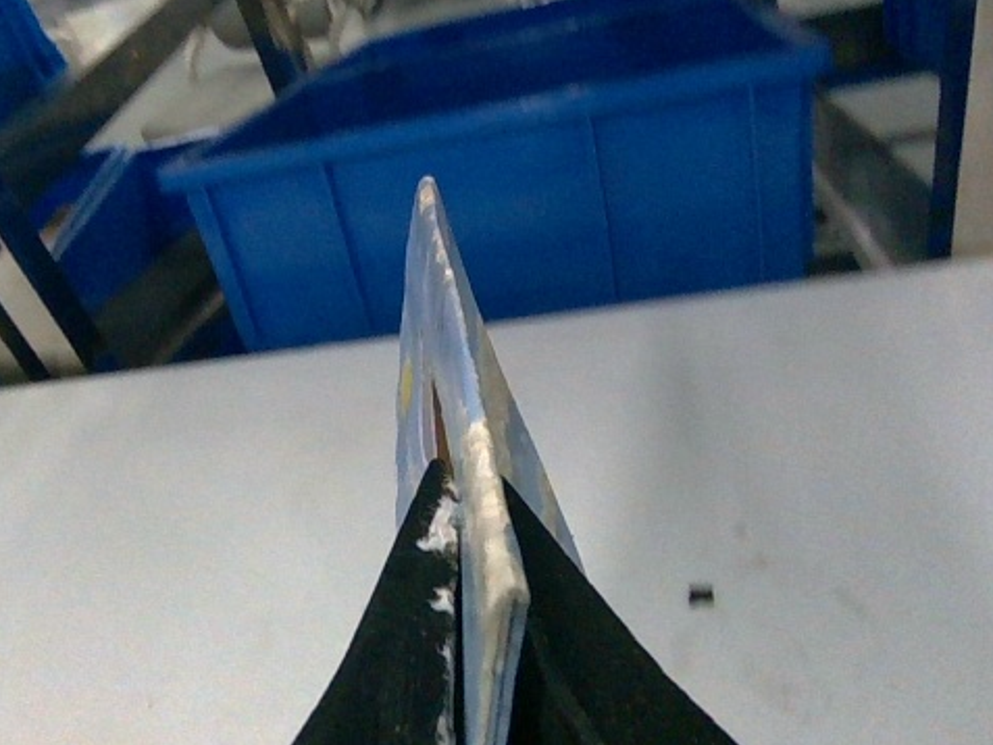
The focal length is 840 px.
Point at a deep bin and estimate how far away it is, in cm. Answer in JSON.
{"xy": [619, 157], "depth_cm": 55.9}
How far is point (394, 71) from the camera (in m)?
0.916
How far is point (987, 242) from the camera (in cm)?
47.9
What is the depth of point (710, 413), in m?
0.453
